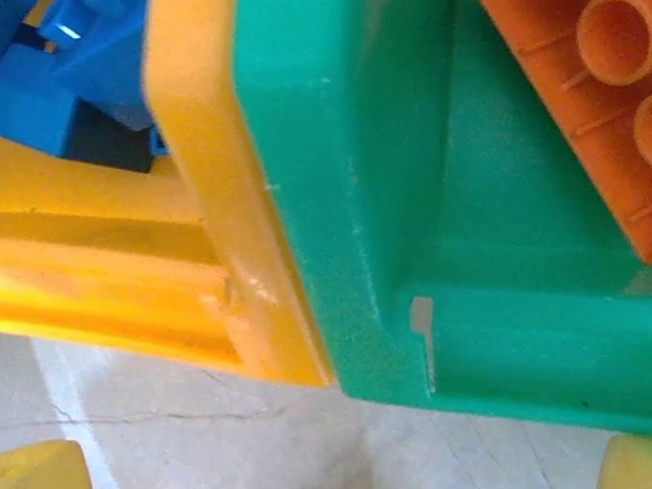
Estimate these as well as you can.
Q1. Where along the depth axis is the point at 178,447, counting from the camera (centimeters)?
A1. 14.8 cm

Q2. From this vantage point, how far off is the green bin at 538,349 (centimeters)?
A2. 8.0 cm

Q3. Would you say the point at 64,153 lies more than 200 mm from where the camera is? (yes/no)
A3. No

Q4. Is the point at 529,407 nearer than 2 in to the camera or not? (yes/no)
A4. No

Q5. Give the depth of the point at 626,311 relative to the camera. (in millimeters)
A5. 74 mm

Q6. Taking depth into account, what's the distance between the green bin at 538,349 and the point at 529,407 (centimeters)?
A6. 1.0 cm

